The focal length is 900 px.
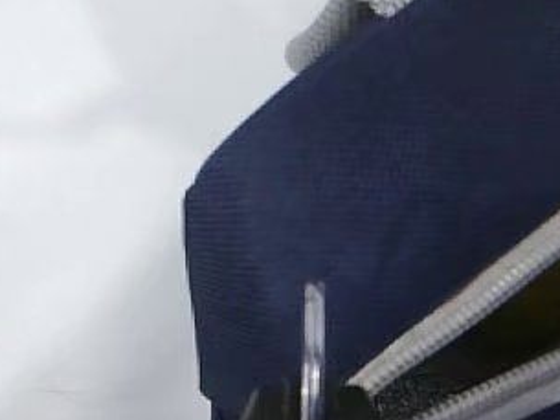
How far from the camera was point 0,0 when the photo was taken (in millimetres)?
491

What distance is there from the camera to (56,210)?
435 mm

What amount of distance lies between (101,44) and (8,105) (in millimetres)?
56

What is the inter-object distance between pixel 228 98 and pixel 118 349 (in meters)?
0.132

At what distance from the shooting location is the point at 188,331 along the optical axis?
397 millimetres

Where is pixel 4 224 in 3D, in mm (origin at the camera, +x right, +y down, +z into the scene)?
(-132, 7, 439)

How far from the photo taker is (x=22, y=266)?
16.86 inches

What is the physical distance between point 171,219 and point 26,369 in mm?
94

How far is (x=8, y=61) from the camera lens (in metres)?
0.474

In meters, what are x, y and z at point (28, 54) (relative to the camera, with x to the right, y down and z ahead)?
(-0.129, -0.080, 0.474)

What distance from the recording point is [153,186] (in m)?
0.428

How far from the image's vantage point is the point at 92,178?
43.7cm

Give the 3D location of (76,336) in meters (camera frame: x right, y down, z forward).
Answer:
(-0.092, 0.057, 0.407)

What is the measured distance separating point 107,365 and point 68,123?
12.7 cm

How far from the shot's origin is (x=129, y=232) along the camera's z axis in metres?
0.421

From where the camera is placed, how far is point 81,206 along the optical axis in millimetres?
432

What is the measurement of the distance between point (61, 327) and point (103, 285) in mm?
27
